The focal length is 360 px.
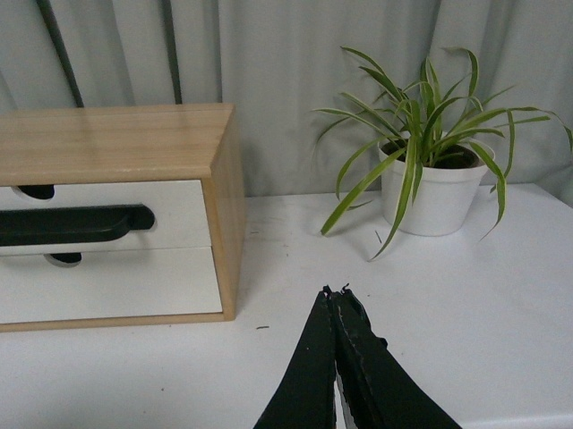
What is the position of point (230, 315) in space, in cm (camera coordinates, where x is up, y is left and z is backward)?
(-11.9, 7.0, -44.1)

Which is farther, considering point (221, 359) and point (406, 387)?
point (221, 359)

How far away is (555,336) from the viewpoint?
41.0 centimetres

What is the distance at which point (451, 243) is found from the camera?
1.864 feet

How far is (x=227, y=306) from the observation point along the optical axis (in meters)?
0.432

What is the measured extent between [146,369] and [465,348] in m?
0.358

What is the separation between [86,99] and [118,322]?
380 mm

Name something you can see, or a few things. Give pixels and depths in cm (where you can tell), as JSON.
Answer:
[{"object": "cabinet", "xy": [228, 206]}, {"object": "white pot", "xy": [438, 197], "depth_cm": 53.4}]

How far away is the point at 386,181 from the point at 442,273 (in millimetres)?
173

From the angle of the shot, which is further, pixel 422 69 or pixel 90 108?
pixel 422 69

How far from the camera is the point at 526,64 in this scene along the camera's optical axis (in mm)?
568

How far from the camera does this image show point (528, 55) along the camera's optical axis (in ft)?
1.839

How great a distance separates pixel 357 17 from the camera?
544 mm

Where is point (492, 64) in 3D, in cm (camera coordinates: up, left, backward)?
(25.3, -33.8, -57.9)

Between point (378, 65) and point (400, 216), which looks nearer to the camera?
point (400, 216)

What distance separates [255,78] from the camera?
586 millimetres

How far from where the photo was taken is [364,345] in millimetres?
76

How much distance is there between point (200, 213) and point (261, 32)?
345mm
